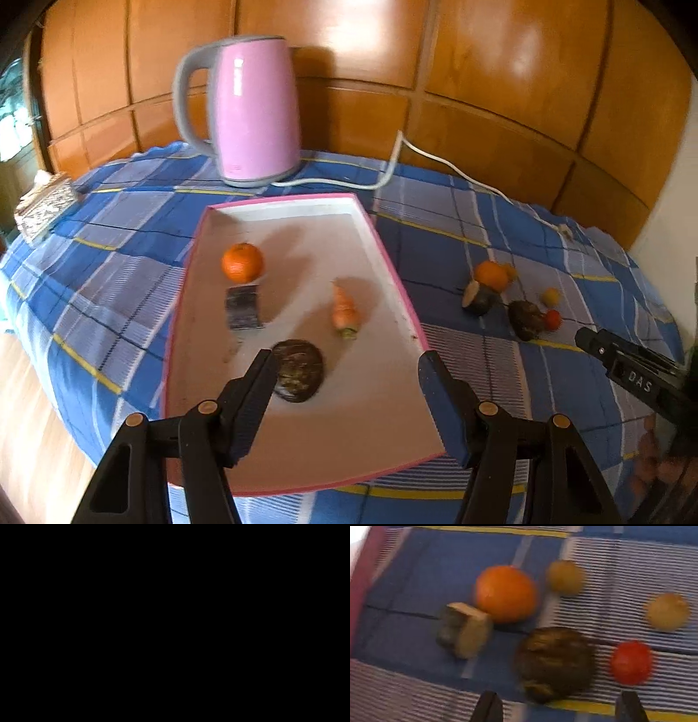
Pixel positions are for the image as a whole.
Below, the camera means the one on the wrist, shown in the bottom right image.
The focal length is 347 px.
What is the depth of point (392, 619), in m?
0.252
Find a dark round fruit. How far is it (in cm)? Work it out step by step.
Location: (556, 662)
Opposite edges: (515, 671), (596, 655)
Size in the image = √((596 - 515)² + (671 - 655)²) = 83 px
Physical size ≈ 4.7 cm
Distance from the camera = focal length · physical size / size in the image = 347 · 4.7 / 83 = 19.6 cm
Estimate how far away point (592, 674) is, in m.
0.192
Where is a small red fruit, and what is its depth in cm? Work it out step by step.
Location: (632, 662)
Opposite edges: (608, 664), (653, 664)
Size in the image = 653 - 608 = 45 px
Physical size ≈ 2.5 cm
Distance from the camera = focal length · physical size / size in the image = 347 · 2.5 / 45 = 19.3 cm
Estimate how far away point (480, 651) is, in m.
0.225
